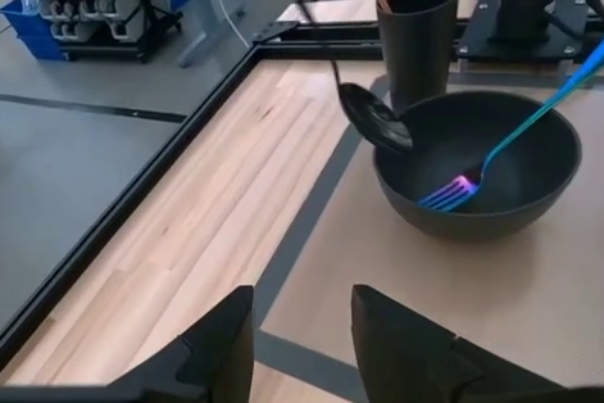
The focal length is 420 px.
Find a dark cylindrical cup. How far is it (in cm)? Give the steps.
Position in the image: (416, 27)
Edges: (384, 56), (450, 56)
Size in the image = 450 - 384 = 66 px
True size ≈ 6.5 cm
Distance from the camera = focal length * true size / size in the image = 420 * 6.5 / 66 = 41.4 cm
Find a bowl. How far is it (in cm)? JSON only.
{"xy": [459, 122], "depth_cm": 38.6}
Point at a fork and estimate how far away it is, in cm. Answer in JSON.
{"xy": [459, 190], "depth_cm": 36.6}
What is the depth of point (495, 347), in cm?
30.2
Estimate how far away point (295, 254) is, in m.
0.41
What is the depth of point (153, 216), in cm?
50.0
